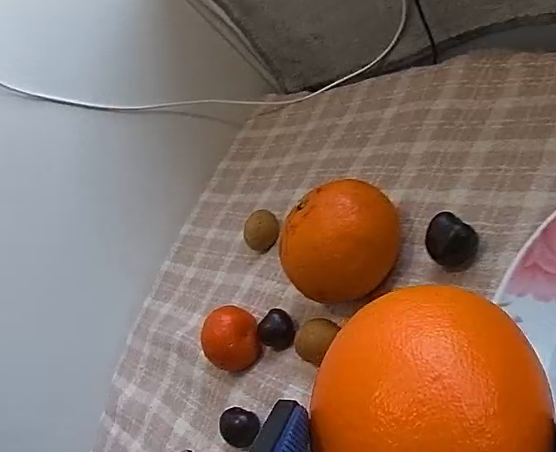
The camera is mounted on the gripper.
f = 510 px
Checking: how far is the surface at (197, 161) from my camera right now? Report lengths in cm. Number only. 52.6
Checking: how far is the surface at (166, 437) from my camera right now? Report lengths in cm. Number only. 34.9
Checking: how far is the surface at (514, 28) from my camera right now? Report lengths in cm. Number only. 31.9
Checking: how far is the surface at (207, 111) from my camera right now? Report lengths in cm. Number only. 52.8
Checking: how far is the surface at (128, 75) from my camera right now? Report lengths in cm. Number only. 47.8
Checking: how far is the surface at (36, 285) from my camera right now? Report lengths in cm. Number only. 43.5
